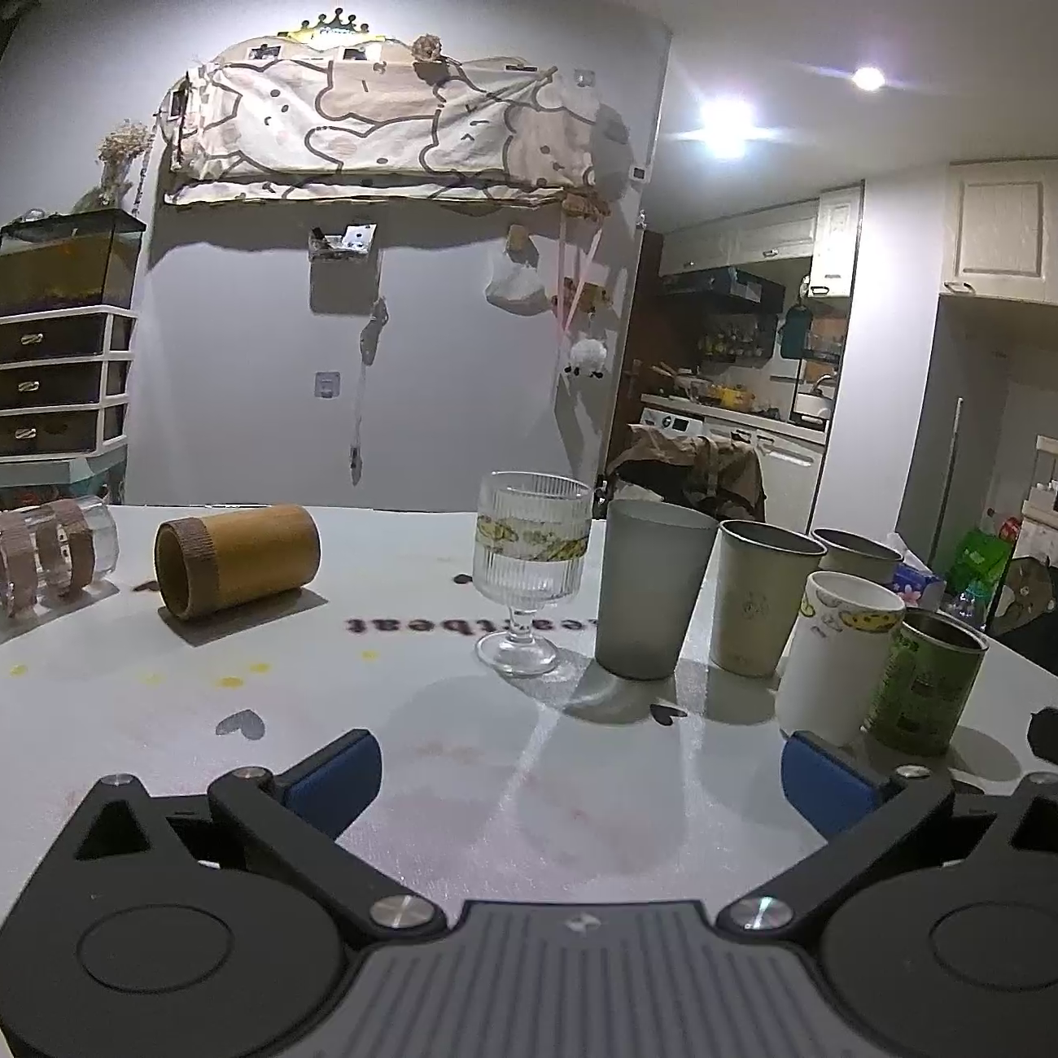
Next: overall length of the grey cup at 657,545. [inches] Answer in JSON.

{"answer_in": 5.0}

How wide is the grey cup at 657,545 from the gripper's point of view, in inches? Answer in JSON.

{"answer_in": 2.5}

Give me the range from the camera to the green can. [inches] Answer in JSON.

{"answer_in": 13.3}

